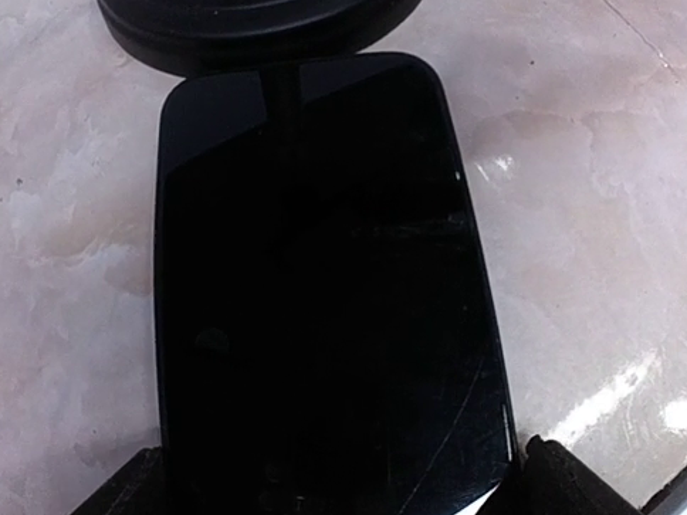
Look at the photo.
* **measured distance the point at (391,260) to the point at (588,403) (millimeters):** 57
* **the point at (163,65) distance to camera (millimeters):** 125
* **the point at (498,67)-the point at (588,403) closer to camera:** point at (588,403)
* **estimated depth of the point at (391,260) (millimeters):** 103
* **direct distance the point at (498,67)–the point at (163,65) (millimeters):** 93
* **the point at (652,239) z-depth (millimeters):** 113
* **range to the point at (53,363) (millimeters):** 106
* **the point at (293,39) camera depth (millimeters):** 117
